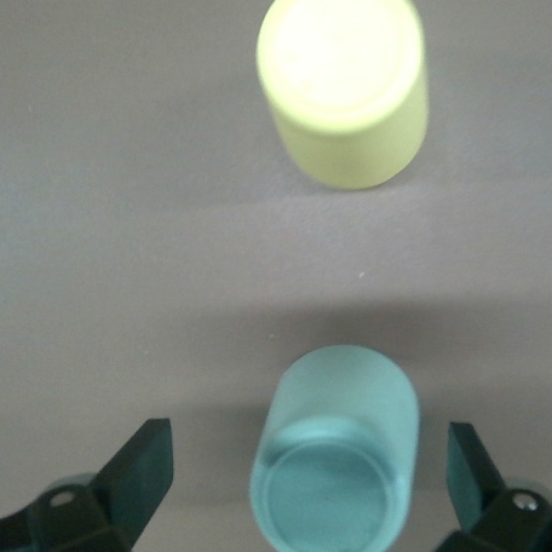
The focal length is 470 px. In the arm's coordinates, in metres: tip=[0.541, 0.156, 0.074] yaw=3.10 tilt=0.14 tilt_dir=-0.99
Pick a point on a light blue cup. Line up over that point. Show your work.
Light blue cup: at (333, 470)
Going straight down, the gripper lands at: (314, 433)
Gap right in the picture: about 0.007 m
Gap up in the picture: about -0.009 m
Picture right, in the arm's axes = (cos(yaw), sin(yaw)) = (cos(3.10), sin(3.10)) = (-0.999, 0.042)
Picture up, in the arm's axes = (-sin(yaw), cos(yaw)) = (-0.042, -0.999)
Move = gap right * picture right + gap up * picture up = 0.007 * (-0.999, 0.042) + (-0.009) * (-0.042, -0.999) = (-0.007, 0.009) m
New position = tip + move = (0.541, 0.156) + (-0.007, 0.009) = (0.534, 0.165) m
Distance to move = sqrt((-0.007)^2 + 0.009^2) = 0.011 m
Lined up before the move (within 0.02 m)? 0.011 < 0.02, so yes
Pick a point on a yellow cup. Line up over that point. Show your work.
Yellow cup: at (340, 68)
Going straight down, the gripper lands at: (314, 433)
Gap right in the picture: about 0.011 m
Gap up in the picture: about 0.125 m
Picture right, in the arm's axes = (cos(yaw), sin(yaw)) = (cos(3.10), sin(3.10)) = (-0.999, 0.042)
Picture up, in the arm's axes = (-sin(yaw), cos(yaw)) = (-0.042, -0.999)
Move = gap right * picture right + gap up * picture up = 0.011 * (-0.999, 0.042) + 0.125 * (-0.042, -0.999) = (-0.016, -0.124) m
New position = tip + move = (0.541, 0.156) + (-0.016, -0.124) = (0.525, 0.032) m
Distance to move = sqrt((-0.016)^2 + (-0.124)^2) = 0.125 m
Lined up before the move (within 0.02 m)? 0.125 >= 0.02, so no
